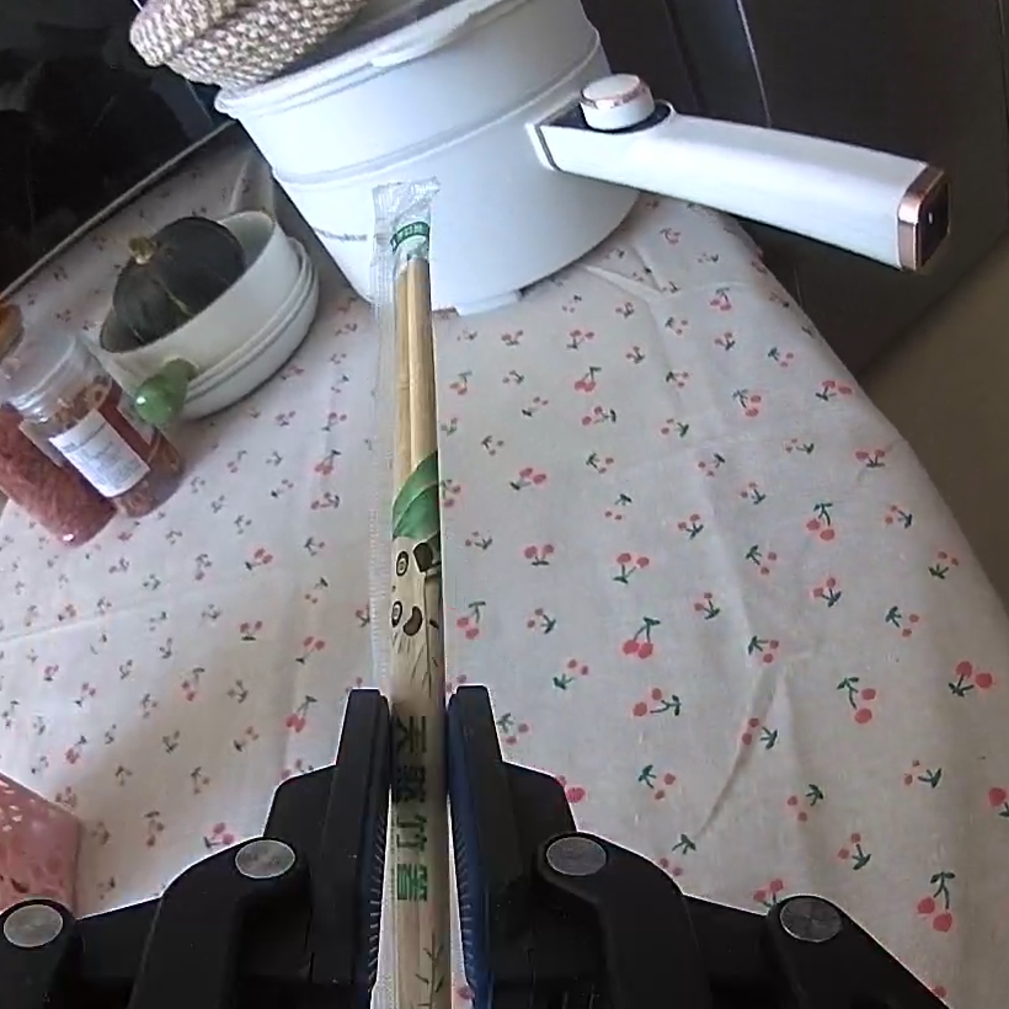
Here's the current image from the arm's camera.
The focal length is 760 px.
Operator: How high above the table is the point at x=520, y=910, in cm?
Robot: 17.0
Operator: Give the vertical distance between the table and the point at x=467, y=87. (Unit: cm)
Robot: 14.1
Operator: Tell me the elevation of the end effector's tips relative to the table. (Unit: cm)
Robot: 13.9
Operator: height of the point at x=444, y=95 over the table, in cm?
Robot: 14.2
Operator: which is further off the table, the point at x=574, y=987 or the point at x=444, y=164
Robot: point at x=574, y=987
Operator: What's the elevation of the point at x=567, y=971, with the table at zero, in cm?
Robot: 17.1
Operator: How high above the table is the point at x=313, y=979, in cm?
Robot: 18.3
